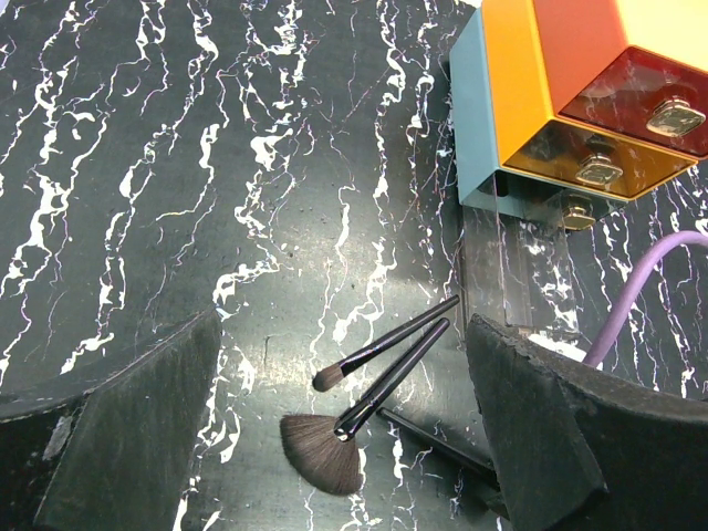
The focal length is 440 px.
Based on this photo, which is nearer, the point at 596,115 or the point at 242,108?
the point at 596,115

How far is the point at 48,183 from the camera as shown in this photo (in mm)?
355

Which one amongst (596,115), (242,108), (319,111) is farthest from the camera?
(319,111)

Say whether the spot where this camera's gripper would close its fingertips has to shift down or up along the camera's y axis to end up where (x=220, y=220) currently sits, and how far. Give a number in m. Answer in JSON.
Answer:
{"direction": "up", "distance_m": 0.062}

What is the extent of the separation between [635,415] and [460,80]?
0.52 m

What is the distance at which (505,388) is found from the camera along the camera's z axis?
111 mm

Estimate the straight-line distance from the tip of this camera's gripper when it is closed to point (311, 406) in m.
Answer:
0.23

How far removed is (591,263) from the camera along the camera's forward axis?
19.93 inches

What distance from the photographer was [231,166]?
41.1 centimetres

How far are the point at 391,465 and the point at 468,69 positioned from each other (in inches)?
16.93

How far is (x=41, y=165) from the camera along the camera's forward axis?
358 millimetres

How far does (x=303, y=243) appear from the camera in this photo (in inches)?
15.90

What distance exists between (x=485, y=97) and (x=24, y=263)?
44.7 cm

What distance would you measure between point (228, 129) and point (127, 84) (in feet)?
0.34

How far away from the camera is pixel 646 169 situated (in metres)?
0.40

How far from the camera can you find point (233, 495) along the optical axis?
313mm

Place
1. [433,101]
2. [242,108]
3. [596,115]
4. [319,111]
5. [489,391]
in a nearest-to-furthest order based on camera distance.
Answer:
[489,391]
[596,115]
[242,108]
[319,111]
[433,101]

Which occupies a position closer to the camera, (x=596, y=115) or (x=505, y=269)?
(x=596, y=115)

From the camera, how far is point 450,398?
0.39 meters

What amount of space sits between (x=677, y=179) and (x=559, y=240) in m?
0.29

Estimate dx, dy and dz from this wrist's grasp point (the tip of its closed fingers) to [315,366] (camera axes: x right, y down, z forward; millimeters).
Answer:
(-23, 64, 217)

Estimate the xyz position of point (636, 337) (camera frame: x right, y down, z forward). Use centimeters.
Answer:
(33.0, 7.9, 48.5)

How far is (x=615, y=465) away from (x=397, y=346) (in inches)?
13.05

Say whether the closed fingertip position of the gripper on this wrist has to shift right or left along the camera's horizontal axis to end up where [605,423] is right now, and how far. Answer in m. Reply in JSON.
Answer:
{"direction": "right", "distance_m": 0.043}

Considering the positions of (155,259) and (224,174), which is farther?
(224,174)

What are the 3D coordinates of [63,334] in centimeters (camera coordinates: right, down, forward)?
(-20.9, 4.9, 31.8)

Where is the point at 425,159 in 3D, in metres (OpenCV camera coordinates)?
(0.090, -0.122, 0.488)
